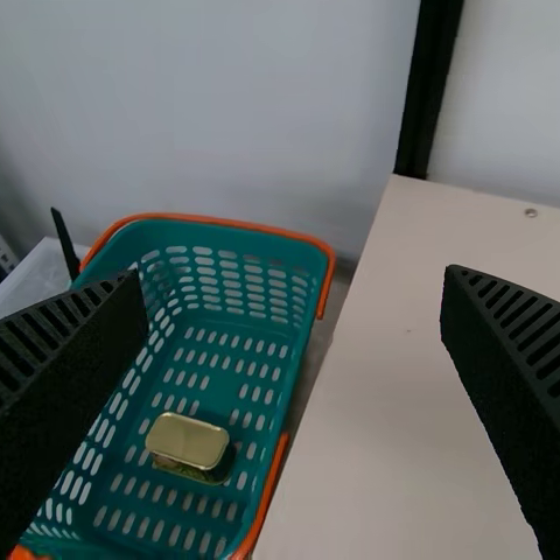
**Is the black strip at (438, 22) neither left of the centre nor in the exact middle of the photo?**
yes

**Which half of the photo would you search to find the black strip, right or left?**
right

